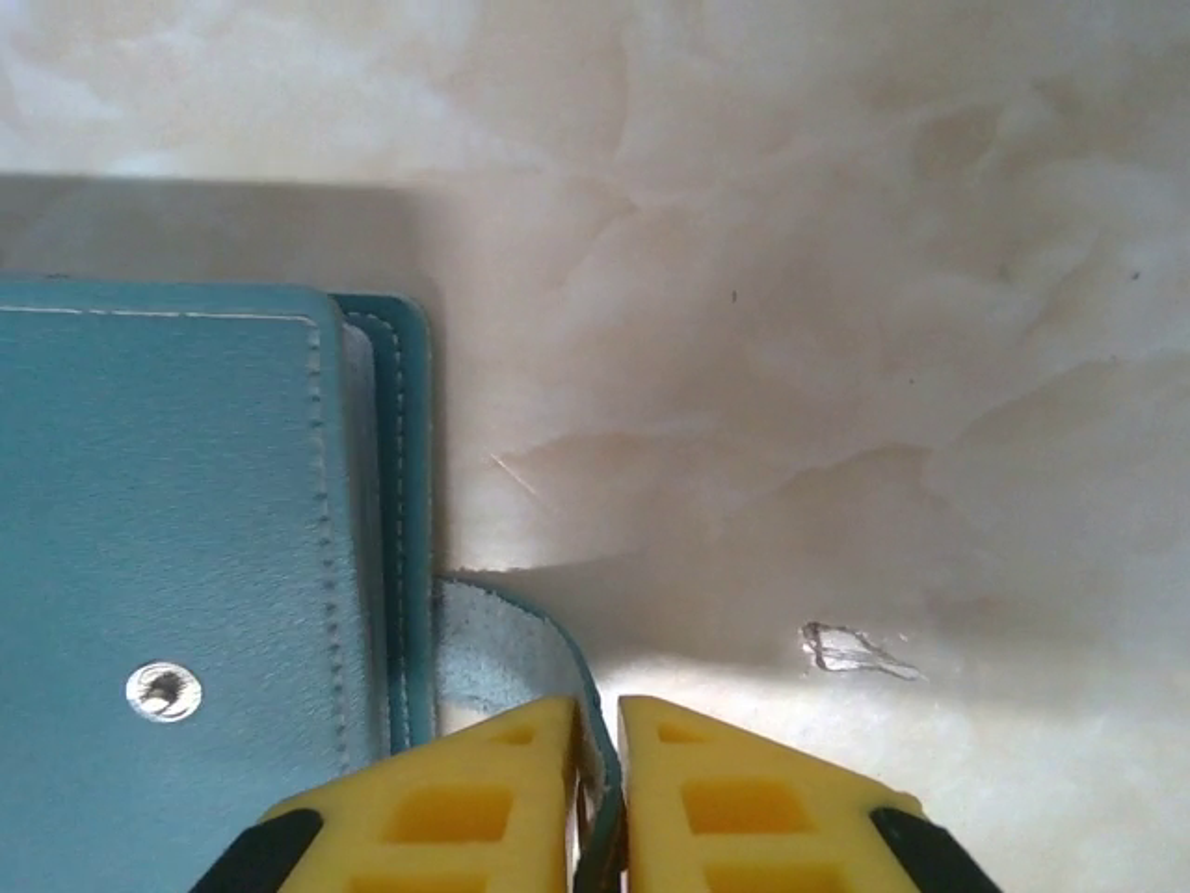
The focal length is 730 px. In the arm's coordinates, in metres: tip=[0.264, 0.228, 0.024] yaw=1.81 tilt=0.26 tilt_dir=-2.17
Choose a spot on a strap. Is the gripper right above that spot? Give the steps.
Strap: at (506, 655)
Spot straight below the gripper: (618, 662)
Error right in the image: about -0.017 m
Error up in the image: about 0.001 m
Image right, in the arm's axes = (cos(yaw), sin(yaw)) = (cos(1.81), sin(1.81)) = (-0.237, 0.972)
Image up, in the arm's axes = (-sin(yaw), cos(yaw)) = (-0.972, -0.237)
Move = error right * image right + error up * image up = -0.017 * (-0.237, 0.972) + 0.001 * (-0.972, -0.237) = (0.003, -0.017) m
Goal = tip + move = (0.264, 0.228) + (0.003, -0.017) = (0.267, 0.211) m
Length of the move = sqrt(0.003^2 + (-0.017)^2) = 0.017 m
Lined up (within 0.02 m)? 0.017 < 0.02, so yes
